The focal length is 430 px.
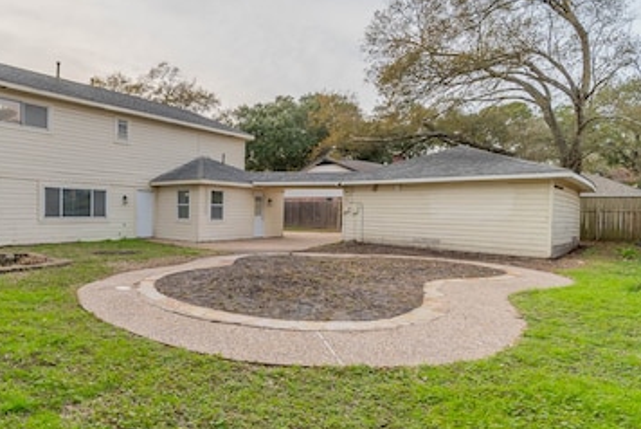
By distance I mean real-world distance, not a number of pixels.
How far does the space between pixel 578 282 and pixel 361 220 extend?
666 cm

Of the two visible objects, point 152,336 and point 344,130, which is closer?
point 152,336

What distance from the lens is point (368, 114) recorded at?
2137cm

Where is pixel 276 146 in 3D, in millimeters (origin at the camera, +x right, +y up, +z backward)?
(-3326, 4493, -28876)

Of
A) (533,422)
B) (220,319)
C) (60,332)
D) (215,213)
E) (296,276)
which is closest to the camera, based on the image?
(533,422)

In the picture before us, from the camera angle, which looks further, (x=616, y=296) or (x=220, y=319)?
(x=616, y=296)

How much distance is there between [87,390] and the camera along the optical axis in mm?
2877

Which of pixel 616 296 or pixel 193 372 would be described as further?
pixel 616 296

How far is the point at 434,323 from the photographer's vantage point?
218 inches

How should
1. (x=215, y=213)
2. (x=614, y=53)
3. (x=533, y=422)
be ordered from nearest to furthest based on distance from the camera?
(x=533, y=422) → (x=215, y=213) → (x=614, y=53)

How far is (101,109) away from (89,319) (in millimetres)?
11149

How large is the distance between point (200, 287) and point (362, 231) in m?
8.88

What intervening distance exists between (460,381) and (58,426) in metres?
2.99

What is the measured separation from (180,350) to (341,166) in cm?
2588

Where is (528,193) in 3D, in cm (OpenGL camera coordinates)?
(497, 53, -1268)

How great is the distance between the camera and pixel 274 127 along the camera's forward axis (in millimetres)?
28275

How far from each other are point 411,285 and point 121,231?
1072cm

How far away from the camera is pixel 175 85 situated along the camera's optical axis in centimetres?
2691

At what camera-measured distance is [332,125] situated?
22.1 m

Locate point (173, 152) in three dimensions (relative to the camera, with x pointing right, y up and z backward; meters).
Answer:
(-6.00, 2.50, -16.46)

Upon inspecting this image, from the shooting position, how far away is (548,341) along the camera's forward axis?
16.9 ft

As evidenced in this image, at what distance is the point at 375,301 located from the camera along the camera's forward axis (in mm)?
6493

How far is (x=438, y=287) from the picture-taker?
794cm
